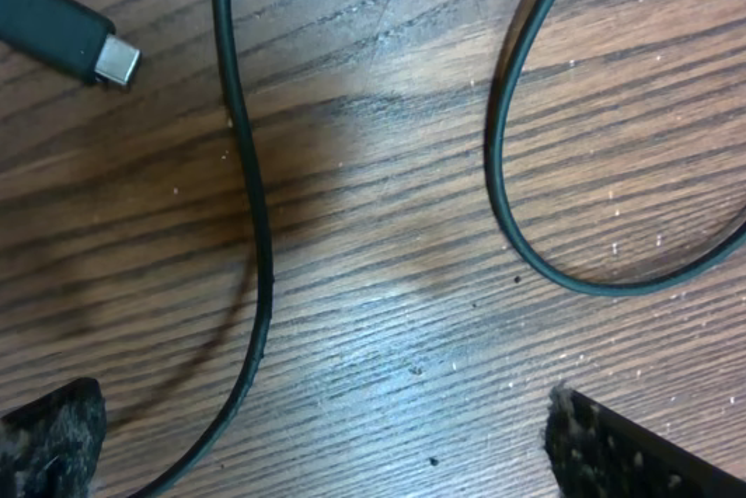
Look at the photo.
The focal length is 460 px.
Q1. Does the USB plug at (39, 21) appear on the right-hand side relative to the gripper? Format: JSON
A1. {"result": false}

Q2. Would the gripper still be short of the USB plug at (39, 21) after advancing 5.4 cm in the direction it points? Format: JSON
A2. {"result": false}

